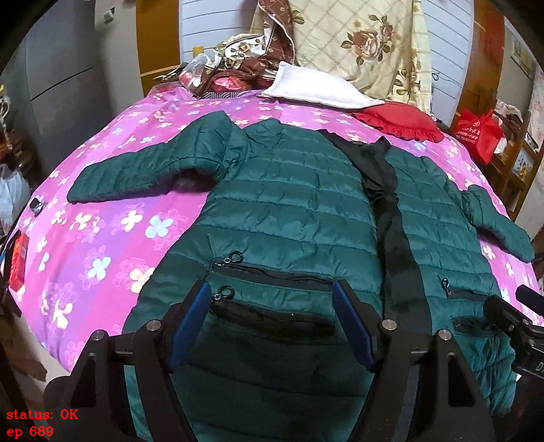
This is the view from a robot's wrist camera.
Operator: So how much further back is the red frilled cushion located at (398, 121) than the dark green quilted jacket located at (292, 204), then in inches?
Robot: 11.1 inches.
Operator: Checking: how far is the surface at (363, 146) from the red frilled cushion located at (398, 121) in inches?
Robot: 12.8 inches.
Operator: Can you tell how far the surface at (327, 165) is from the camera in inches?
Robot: 12.6 inches.
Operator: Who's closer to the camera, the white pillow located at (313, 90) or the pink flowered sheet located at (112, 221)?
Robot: The pink flowered sheet.
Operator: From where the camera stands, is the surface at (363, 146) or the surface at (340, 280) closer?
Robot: The surface at (340, 280).
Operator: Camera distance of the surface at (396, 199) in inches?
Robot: 10.7 inches.
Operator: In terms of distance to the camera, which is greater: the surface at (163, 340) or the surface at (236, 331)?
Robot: The surface at (236, 331).
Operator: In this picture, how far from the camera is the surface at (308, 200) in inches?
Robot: 10.0 inches.
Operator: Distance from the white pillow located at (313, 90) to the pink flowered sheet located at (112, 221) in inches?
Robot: 27.9 inches.
